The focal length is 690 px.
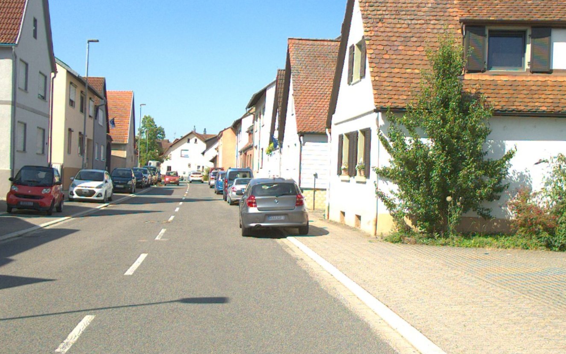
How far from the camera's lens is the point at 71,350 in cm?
599

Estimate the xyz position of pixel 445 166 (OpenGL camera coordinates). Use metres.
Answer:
(3.87, 0.25, -16.33)

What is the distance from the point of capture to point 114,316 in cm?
729

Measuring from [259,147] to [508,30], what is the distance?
1486 inches

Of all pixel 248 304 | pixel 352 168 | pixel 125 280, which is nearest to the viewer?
pixel 248 304

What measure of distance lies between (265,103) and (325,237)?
33.9 meters

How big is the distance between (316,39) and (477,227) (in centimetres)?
1918

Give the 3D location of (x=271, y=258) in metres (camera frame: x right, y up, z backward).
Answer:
(-0.22, -1.39, -12.33)

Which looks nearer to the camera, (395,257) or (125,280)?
(125,280)

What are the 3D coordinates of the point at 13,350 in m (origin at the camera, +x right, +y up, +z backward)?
(-2.28, -1.40, -5.90)

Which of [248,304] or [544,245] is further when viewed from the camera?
[544,245]

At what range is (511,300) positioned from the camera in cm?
814

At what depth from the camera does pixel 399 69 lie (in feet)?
59.6

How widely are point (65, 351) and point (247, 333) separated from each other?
1640mm

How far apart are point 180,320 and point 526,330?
3.46 m

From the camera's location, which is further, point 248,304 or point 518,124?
point 518,124

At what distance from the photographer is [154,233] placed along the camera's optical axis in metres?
17.4

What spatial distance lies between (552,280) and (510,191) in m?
7.42

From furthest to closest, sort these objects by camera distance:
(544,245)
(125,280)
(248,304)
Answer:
(544,245) → (125,280) → (248,304)

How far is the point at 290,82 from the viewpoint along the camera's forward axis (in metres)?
35.8

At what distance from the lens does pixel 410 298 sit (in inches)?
326

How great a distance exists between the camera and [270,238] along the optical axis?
16512 millimetres

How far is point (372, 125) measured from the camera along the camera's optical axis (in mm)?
18862
